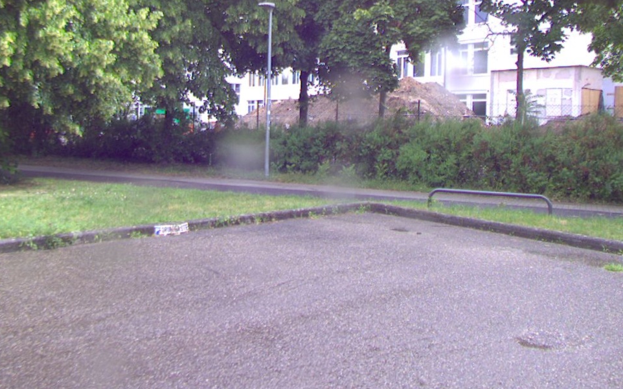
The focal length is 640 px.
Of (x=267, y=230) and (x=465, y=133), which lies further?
(x=465, y=133)

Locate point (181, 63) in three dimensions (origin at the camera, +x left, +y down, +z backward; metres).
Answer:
(3.63, -3.51, -17.48)

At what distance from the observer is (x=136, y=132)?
2367 centimetres

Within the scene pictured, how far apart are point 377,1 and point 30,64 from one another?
8829mm

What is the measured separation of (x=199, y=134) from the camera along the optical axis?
21220 mm

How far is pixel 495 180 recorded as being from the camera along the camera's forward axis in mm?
15202

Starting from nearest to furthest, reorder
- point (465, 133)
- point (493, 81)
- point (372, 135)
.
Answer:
1. point (465, 133)
2. point (372, 135)
3. point (493, 81)

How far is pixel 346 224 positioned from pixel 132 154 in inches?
618

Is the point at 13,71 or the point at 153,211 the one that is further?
the point at 13,71

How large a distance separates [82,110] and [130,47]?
1959 mm

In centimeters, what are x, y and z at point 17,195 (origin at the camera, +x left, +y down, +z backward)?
(545, 2, -1162)

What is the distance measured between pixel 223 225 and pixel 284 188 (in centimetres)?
554

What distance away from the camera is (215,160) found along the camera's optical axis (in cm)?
2085

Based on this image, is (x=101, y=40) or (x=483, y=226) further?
(x=101, y=40)

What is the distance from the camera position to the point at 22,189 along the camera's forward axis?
41.4ft

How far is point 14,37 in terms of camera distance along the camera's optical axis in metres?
11.3

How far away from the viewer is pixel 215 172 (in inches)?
709

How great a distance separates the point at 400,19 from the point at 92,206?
990 cm

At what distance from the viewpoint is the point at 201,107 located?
1940 centimetres

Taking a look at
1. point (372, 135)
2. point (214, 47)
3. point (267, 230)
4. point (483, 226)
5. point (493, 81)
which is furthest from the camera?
point (493, 81)

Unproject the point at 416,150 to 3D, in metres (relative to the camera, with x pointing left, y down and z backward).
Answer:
(-2.59, -1.07, -16.25)

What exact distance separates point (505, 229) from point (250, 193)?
5.30 meters

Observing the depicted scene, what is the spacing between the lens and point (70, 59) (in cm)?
1196
